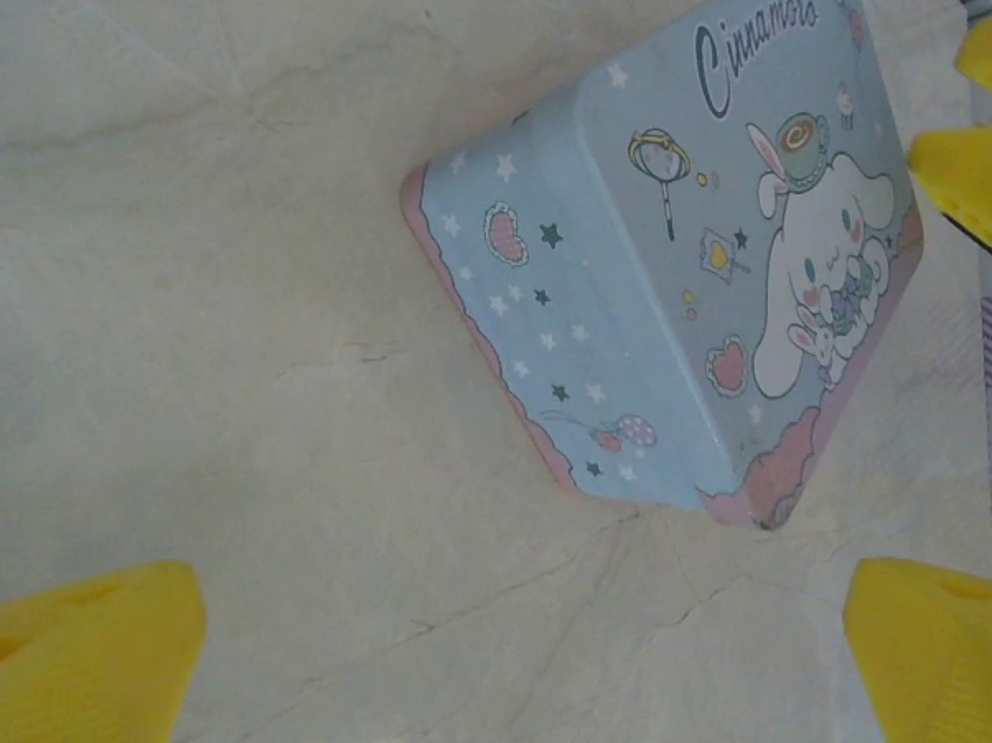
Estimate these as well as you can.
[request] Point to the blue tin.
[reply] 659,282
